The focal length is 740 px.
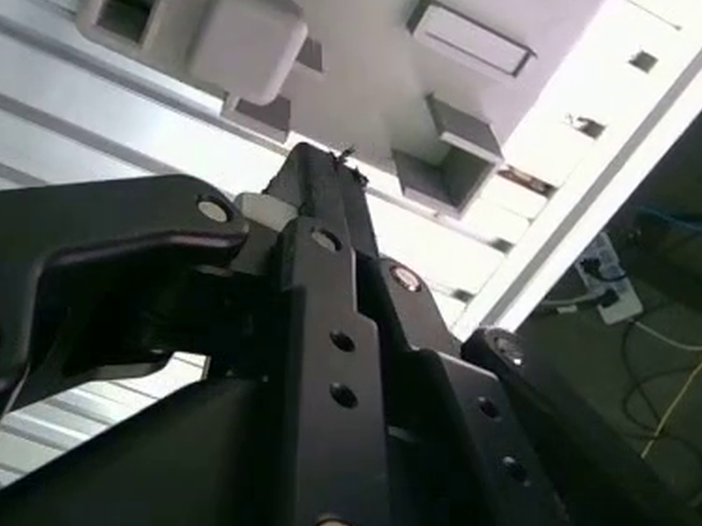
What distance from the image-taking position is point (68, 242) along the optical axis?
87 millimetres

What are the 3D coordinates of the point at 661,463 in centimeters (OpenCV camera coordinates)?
(69.4, 44.9, 177.1)

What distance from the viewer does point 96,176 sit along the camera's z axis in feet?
1.275

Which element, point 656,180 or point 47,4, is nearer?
point 47,4

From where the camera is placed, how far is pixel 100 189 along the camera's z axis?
0.100 m

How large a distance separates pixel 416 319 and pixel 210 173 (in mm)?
290

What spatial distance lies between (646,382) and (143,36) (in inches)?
60.53

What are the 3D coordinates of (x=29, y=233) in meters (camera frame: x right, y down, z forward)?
(-0.039, -0.004, 0.085)

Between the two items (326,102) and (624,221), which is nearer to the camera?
(326,102)

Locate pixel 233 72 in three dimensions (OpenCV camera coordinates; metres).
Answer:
(-0.034, -0.055, 0.210)

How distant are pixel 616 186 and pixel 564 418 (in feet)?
1.060

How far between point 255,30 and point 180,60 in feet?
0.509

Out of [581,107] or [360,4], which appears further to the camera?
[581,107]

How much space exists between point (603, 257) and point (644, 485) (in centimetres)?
136.9

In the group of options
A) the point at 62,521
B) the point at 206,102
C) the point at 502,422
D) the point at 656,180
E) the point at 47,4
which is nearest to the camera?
the point at 62,521

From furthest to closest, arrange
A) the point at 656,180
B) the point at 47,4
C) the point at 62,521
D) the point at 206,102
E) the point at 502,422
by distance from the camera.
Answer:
the point at 656,180
the point at 206,102
the point at 47,4
the point at 502,422
the point at 62,521

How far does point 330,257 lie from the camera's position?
117 millimetres

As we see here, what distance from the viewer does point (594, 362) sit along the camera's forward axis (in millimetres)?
1598

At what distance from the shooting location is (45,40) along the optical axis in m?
0.343

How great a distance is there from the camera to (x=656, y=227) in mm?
1374

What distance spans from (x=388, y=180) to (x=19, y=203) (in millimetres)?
321

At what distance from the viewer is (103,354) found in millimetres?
103

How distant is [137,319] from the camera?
4.11 inches
